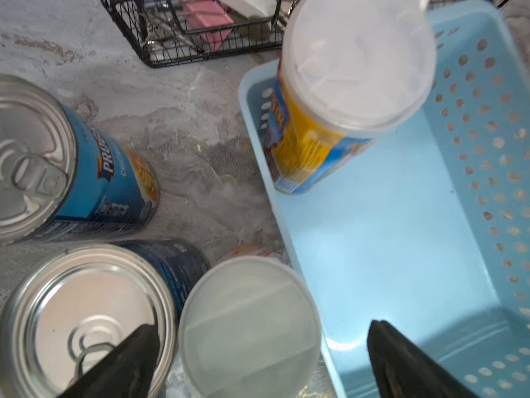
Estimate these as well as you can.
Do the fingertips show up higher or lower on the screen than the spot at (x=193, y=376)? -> In the photo, the fingertips appear higher than the spot at (x=193, y=376).
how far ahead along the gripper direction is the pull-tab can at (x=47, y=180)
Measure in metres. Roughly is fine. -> 0.05 m more.
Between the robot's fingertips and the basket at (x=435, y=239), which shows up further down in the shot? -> In the shot, the robot's fingertips appear further down.
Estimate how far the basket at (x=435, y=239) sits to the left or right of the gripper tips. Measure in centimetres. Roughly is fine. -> Around 18 cm to the right.
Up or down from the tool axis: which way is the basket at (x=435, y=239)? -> You'd move down.
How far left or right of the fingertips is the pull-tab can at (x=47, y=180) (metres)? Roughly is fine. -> Estimate: 0.11 m to the left.
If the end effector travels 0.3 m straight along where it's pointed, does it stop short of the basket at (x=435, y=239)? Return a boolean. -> false
